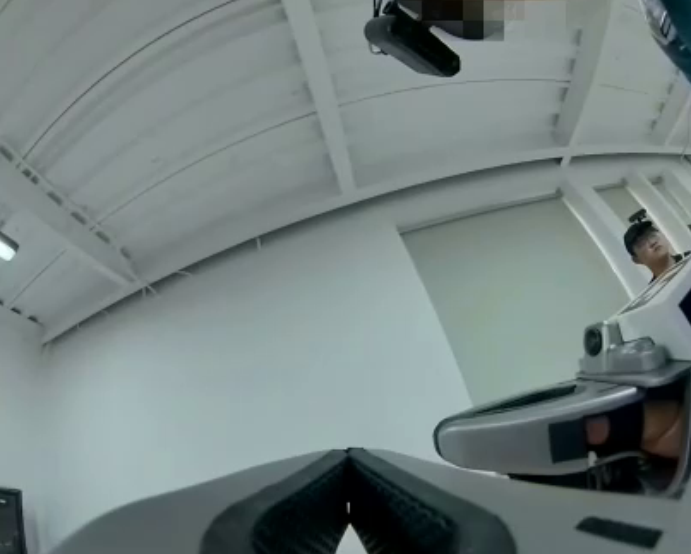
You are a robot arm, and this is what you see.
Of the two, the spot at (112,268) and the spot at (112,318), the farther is the spot at (112,318).
